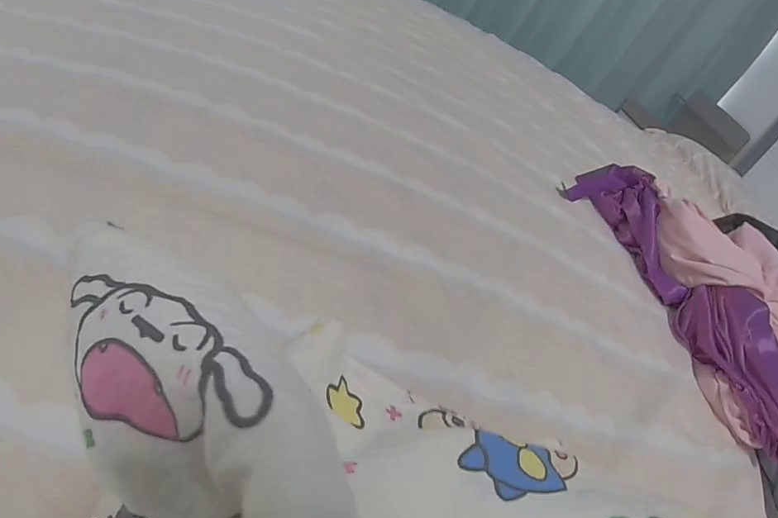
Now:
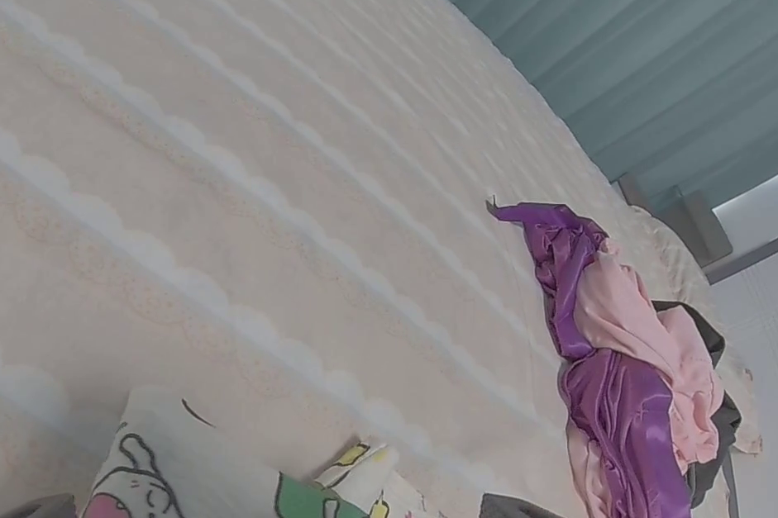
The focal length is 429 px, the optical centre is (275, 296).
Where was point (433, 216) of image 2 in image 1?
[532, 222]
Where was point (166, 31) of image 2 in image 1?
[264, 129]
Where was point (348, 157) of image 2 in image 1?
[453, 196]
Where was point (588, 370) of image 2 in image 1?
[693, 310]
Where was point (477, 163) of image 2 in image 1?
[532, 155]
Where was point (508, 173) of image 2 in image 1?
[555, 151]
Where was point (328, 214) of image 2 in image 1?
[470, 256]
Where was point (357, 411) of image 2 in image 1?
[564, 419]
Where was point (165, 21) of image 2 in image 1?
[256, 118]
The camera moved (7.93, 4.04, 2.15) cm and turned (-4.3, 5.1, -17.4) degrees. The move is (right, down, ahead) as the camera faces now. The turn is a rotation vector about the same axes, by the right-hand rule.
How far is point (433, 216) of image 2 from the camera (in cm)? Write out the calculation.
In image 1: (532, 222)
Lens distortion: too large to triangulate
Depth ≈ 33.4 cm
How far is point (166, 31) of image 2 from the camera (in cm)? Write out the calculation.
In image 1: (264, 129)
Lens distortion: too large to triangulate
Depth ≈ 25.6 cm
